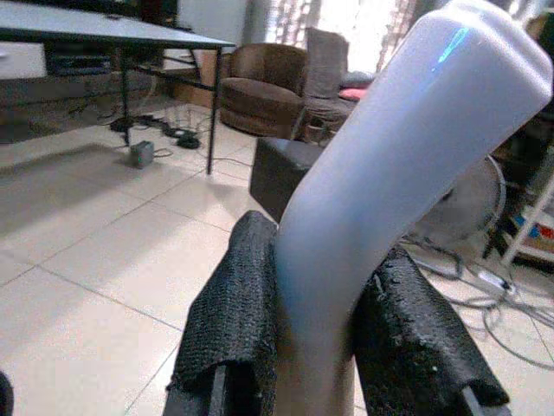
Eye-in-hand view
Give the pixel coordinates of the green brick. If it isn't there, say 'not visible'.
not visible
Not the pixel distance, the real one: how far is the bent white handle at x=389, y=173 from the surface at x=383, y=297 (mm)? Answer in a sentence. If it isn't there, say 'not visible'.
Going straight from the bent white handle at x=389, y=173 to the surface at x=383, y=297 covers 23 millimeters.
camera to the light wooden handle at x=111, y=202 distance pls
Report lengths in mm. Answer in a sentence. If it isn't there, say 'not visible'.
not visible
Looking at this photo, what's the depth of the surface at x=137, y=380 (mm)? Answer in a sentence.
The surface at x=137, y=380 appears at a camera distance of 758 millimeters.
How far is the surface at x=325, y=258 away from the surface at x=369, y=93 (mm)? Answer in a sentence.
Taking depth into account, the surface at x=325, y=258 and the surface at x=369, y=93 are 33 millimeters apart.
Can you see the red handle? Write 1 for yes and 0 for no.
0
